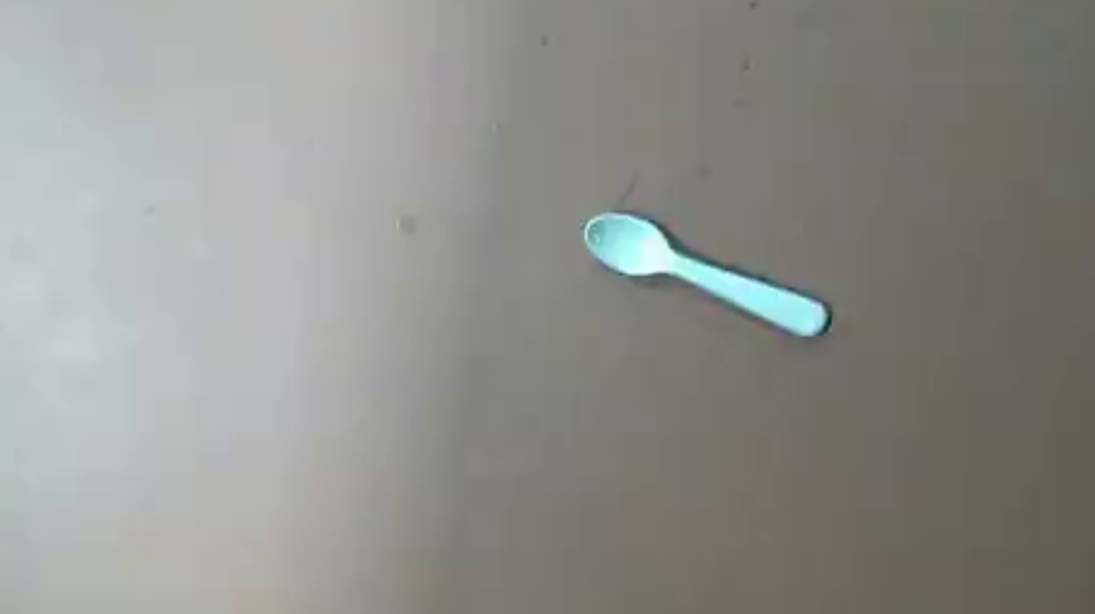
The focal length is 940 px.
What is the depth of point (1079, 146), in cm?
54.9
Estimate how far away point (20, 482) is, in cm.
63.2
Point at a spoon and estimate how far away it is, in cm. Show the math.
Position in the image: (624, 242)
Opposite edges: (585, 229), (827, 313)
Span in pixels = √((827 − 585)² + (313 − 229)²) = 256 px
Real span ≈ 15.8 cm
Depth = focal length × real span ÷ span in pixels = 940 × 15.8 ÷ 256 = 58.0 cm
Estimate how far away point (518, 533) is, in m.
0.626
